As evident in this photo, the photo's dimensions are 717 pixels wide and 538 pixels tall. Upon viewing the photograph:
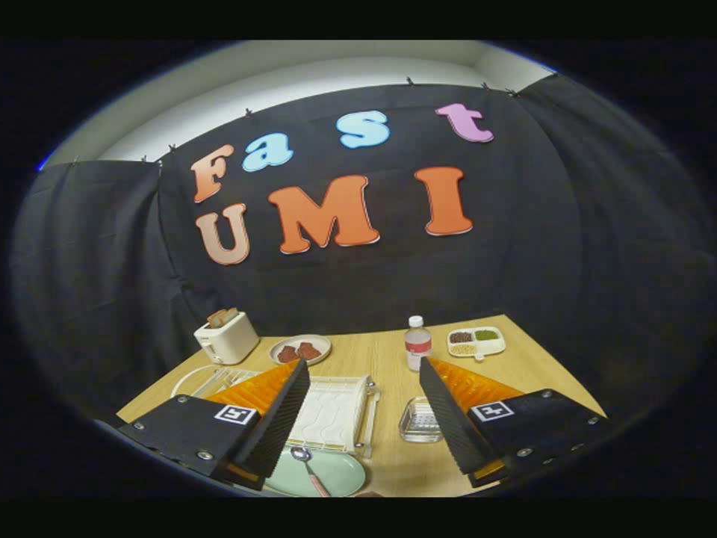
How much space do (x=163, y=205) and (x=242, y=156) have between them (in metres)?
0.520

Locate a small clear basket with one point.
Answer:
[420, 420]

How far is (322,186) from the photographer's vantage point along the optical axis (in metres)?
0.790

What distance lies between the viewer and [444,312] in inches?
32.17

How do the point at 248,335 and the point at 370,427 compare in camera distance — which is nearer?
the point at 370,427

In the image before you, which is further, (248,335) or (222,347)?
(248,335)

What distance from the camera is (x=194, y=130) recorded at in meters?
0.896

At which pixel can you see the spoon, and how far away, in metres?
(305, 457), 0.281 metres

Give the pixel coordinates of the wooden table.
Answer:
(395, 463)

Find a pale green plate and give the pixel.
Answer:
[338,477]

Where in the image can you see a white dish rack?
(334, 415)

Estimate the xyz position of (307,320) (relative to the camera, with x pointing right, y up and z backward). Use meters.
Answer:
(-0.200, -0.228, -0.921)

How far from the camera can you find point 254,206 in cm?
84.8

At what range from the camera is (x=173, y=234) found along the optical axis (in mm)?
921

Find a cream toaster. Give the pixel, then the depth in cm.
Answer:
(225, 338), 63.0 cm

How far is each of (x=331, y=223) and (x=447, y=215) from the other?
388 millimetres

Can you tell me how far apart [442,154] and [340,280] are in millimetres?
612

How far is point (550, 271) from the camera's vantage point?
0.711 meters

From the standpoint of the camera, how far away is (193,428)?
0.053 m

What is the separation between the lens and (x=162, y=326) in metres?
0.869

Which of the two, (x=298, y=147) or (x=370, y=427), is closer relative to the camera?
(x=370, y=427)

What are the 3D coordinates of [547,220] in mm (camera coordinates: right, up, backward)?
(684, 212, -676)

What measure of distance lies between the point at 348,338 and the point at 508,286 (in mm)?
603
